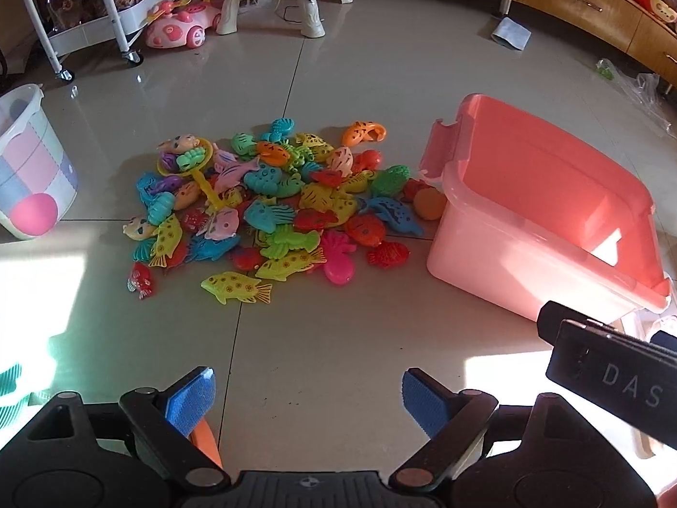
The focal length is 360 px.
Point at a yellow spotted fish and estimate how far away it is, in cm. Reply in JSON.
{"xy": [238, 287], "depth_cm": 38.0}
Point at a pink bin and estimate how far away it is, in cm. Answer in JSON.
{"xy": [539, 236], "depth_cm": 24.0}
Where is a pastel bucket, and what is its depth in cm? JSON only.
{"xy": [14, 159], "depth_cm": 32.4}
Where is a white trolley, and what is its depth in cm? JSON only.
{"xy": [105, 14], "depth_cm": 52.5}
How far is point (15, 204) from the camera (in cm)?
36.9
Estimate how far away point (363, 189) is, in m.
0.450
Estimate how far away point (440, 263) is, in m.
0.367
